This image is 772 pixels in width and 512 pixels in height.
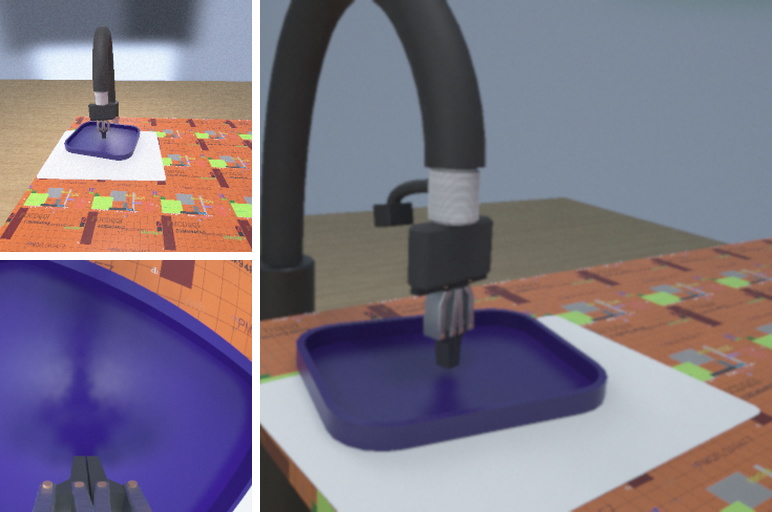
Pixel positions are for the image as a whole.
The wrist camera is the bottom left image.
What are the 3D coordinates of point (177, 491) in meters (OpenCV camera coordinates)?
(0.046, 0.083, 0.165)

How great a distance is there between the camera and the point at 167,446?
0.505ft

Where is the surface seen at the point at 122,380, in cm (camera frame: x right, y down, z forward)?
(-0.2, -0.3, 13.8)

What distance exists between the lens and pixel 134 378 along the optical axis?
0.140m

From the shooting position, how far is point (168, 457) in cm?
15.6

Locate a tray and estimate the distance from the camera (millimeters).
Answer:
(66, 387), 131 millimeters

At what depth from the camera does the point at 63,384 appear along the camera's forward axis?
0.130 metres

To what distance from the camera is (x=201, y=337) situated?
127 millimetres

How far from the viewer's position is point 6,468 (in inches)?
5.14

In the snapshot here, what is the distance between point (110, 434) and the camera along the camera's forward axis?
0.468ft

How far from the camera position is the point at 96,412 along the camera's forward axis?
13.8 centimetres
